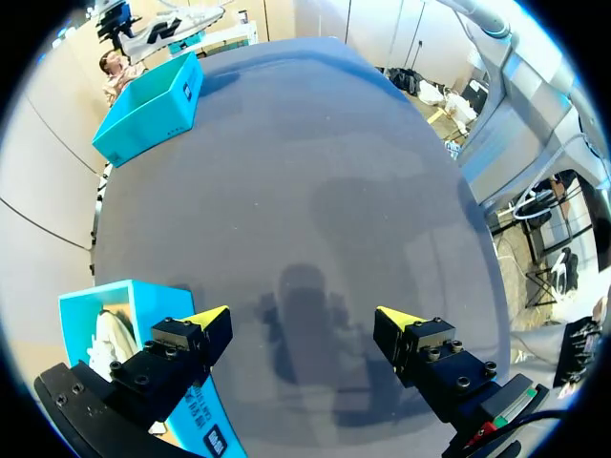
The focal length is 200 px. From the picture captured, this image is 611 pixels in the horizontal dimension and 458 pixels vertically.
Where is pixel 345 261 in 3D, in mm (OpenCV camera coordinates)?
(65, 45, 314)

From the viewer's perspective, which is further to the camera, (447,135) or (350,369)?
(447,135)

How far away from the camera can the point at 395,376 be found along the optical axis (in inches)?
9.85

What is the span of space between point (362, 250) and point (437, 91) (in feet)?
8.264

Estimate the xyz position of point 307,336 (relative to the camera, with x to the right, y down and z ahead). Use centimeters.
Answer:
(0.6, 15.5, 27.7)

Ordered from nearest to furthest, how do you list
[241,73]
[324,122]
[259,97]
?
[324,122], [259,97], [241,73]

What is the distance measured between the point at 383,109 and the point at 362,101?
61mm

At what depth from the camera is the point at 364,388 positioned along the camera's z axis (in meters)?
0.245

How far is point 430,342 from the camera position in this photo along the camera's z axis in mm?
64

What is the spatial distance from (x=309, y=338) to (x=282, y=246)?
0.151 metres

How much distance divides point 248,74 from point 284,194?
1.705ft

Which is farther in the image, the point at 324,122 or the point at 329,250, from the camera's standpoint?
the point at 324,122

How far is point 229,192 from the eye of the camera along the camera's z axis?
356mm

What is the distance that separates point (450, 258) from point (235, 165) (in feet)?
1.519

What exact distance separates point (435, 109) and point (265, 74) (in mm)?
2156

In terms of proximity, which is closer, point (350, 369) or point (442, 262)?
point (350, 369)

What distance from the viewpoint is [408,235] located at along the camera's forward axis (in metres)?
0.328

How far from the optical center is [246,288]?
30.1 cm

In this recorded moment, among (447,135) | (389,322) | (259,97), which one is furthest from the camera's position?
(447,135)

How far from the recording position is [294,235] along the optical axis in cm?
32.9

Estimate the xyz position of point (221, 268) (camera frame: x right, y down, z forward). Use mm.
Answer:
(-135, 57, 310)

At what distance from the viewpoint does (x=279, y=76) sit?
49.8cm

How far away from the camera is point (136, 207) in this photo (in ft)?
1.153
